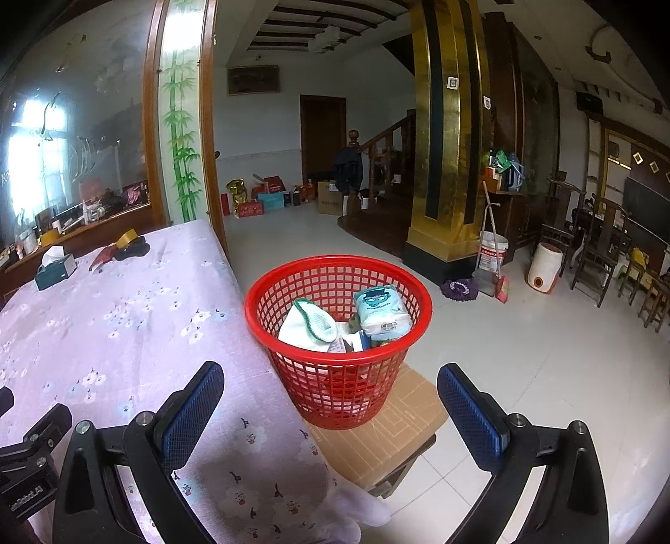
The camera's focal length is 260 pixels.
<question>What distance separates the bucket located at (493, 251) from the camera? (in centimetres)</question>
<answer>Roughly 181.6 cm.</answer>
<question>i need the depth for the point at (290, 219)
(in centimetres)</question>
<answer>Roughly 351.4 cm.</answer>
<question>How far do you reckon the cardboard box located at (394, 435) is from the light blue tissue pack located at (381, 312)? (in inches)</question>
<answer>Roughly 7.1 in.</answer>
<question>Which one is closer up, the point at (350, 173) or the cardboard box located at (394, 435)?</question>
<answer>The cardboard box located at (394, 435).</answer>
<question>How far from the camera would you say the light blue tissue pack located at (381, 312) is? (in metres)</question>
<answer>Roughly 0.269 m.</answer>
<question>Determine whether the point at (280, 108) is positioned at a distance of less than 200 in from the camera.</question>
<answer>Yep.</answer>
